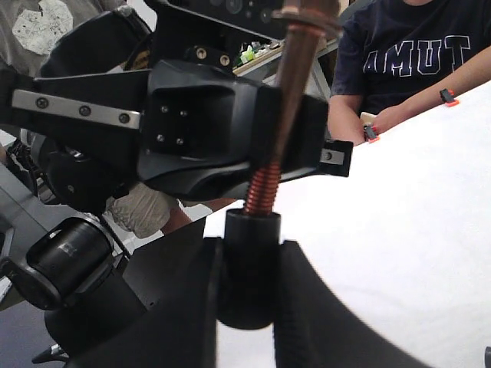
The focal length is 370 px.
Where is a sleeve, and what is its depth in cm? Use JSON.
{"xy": [348, 82], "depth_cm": 99.1}
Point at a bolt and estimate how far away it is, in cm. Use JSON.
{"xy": [41, 103], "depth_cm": 13.9}
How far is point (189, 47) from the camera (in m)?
0.17
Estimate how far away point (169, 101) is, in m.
0.13
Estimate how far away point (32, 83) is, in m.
0.14
